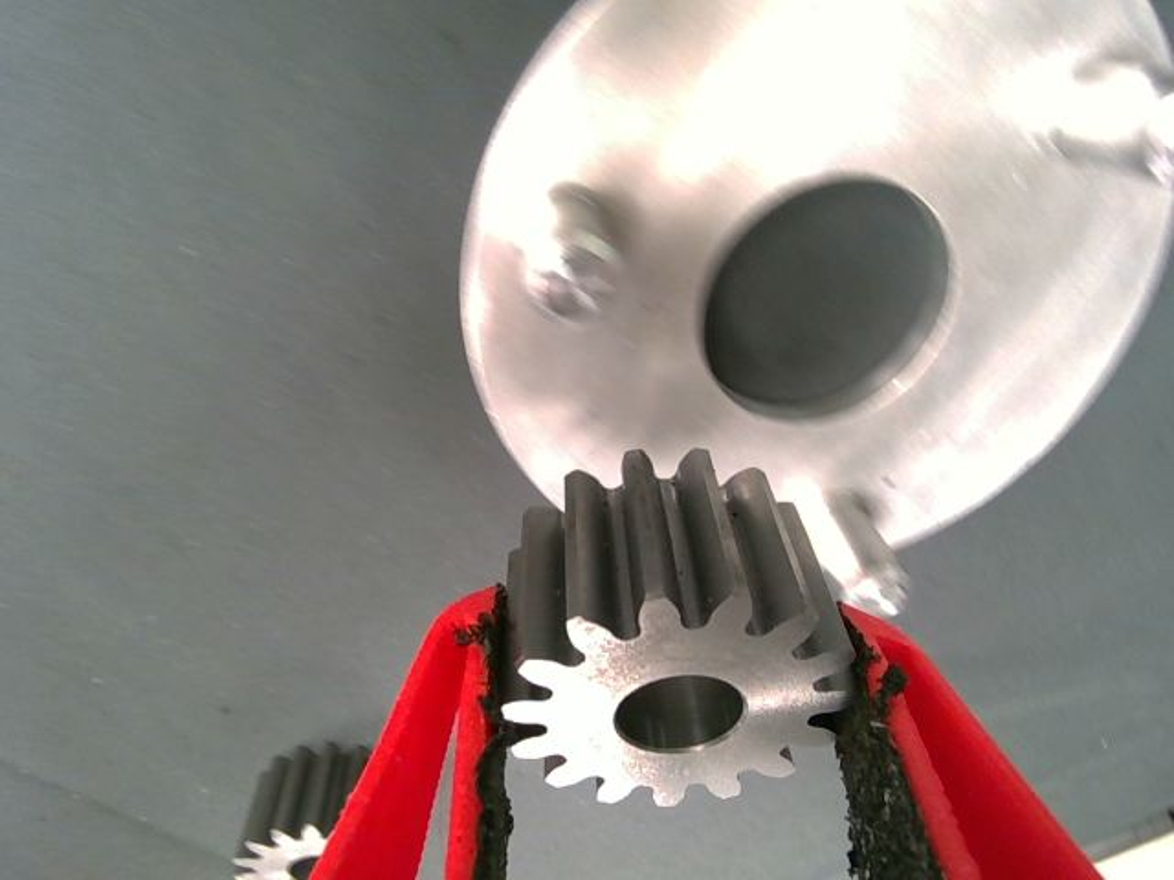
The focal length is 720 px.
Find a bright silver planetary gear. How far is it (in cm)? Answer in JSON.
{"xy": [679, 627], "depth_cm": 7.3}
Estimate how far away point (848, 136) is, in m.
0.116
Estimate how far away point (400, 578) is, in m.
0.164
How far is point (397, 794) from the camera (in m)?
0.064
